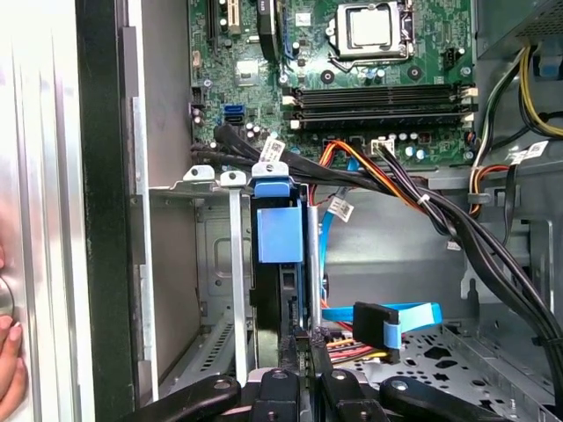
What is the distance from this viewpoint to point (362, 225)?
12.60 inches

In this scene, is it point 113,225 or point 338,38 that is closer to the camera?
point 113,225

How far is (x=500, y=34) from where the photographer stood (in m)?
0.271

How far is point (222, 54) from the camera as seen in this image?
30.4 cm

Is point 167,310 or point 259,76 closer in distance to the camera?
point 167,310

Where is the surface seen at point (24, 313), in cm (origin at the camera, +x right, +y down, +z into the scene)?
(-25.3, 9.7, 33.8)

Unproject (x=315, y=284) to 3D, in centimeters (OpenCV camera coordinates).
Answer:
(1.7, 3.5, 17.4)

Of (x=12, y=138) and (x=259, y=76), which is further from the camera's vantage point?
(x=12, y=138)

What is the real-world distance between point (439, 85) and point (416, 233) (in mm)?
129

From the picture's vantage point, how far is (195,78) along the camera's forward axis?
0.999 feet

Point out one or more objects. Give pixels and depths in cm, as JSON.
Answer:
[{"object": "disk", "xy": [281, 242], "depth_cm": 16.5}]

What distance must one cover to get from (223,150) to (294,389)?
0.227 m

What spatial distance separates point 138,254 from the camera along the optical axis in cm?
15.7

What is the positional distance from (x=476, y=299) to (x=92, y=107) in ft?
1.091

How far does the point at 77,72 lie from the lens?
15.0 centimetres

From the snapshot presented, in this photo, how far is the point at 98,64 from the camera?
0.492 feet

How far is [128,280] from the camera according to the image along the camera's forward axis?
0.153m
